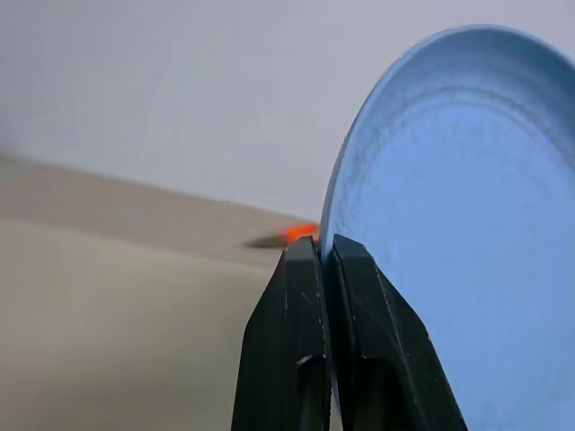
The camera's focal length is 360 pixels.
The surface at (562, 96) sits 0.16 metres from the camera.
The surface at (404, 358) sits 0.06 metres from the camera.
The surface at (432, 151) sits 0.14 metres from the camera.
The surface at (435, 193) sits 0.14 metres from the camera.
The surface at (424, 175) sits 0.14 metres from the camera.
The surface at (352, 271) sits 0.08 metres from the camera.
